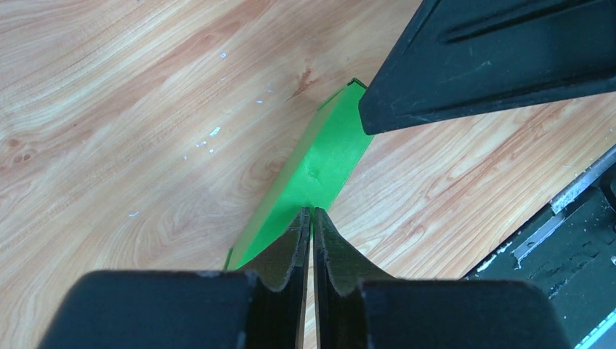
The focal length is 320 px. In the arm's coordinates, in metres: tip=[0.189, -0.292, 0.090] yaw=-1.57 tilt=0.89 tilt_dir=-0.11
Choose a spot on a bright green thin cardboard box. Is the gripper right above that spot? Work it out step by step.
Bright green thin cardboard box: at (334, 142)
Where the gripper would land: (294, 200)
Error right in the picture: about 0.011 m
Error up in the picture: about 0.035 m
Picture right, in the arm's axes = (cos(yaw), sin(yaw)) = (cos(-1.57), sin(-1.57)) = (0.001, -1.000)
Picture up, in the arm's axes = (-sin(yaw), cos(yaw)) = (1.000, 0.001)
Move = error right * picture right + error up * picture up = 0.011 * (0.001, -1.000) + 0.035 * (1.000, 0.001) = (0.035, -0.011) m
Target = tip + move = (0.189, -0.292) + (0.035, -0.011) = (0.224, -0.303) m
Distance to move = sqrt(0.035^2 + (-0.011)^2) = 0.037 m
Lined up (within 0.02 m)? 0.037 >= 0.02, so no
